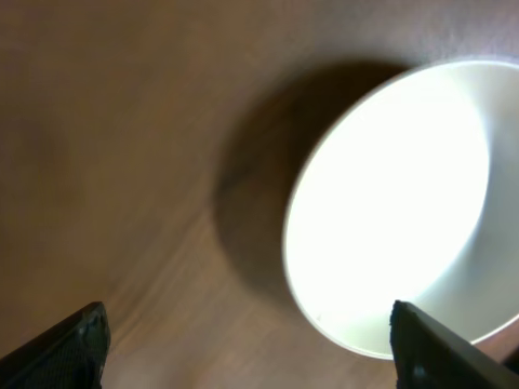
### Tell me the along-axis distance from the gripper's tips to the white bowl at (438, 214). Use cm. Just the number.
17.9

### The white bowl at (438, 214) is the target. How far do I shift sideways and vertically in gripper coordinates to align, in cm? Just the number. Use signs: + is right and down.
(15.7, 6.1)

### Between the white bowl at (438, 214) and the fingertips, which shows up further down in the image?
the fingertips

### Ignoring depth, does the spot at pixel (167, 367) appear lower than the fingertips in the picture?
yes

